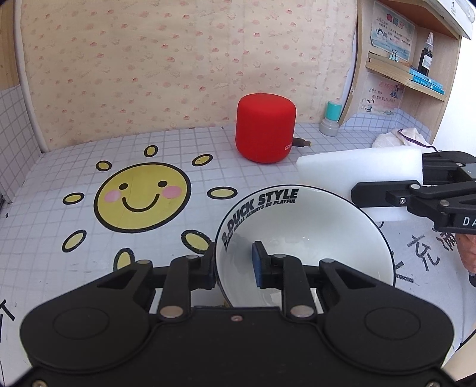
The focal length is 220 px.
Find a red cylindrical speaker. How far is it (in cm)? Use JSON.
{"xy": [265, 117], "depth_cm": 24.6}
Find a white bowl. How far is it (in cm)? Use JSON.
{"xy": [319, 226], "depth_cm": 16.1}
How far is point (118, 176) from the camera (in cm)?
26.0
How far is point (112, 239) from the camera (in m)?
0.19
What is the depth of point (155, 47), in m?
0.26
